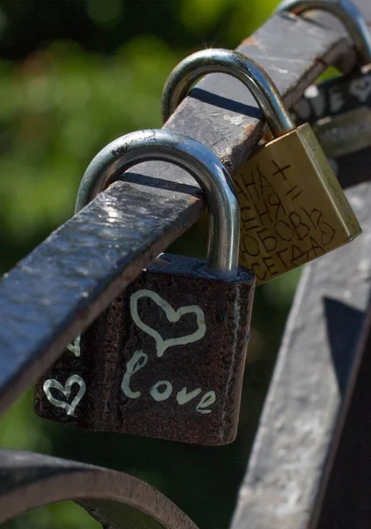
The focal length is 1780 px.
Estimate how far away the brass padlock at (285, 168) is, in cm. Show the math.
Opposite edges: (197, 52), (310, 261)
Actual span ≈ 8.0 cm
Span in pixels = √((310 - 197)² + (261 - 52)²) = 238 px
Distance = focal length · actual span / span in pixels = 1780 · 8.0 / 238 = 59.8 cm
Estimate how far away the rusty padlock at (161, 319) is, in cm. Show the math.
Opposite edges: (148, 130), (148, 438)
Actual span ≈ 9.0 cm
Span in pixels = 438 - 130 = 308 px
Distance = focal length · actual span / span in pixels = 1780 · 9.0 / 308 = 52.0 cm
